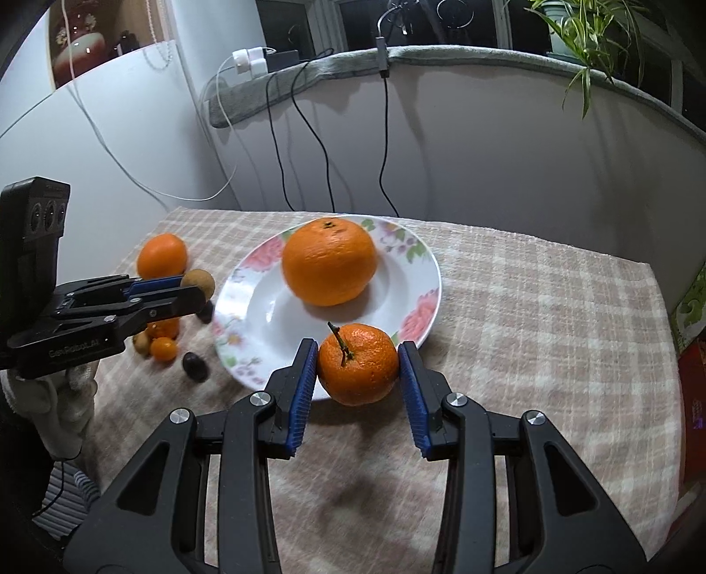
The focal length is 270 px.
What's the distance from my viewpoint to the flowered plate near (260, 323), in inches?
Approx. 8.4 in
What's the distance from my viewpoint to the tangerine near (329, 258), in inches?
Approx. 7.3 in
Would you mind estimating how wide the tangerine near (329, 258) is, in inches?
Approx. 2.8 in
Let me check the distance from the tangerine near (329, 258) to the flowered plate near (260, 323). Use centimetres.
Approx. 8.5 cm
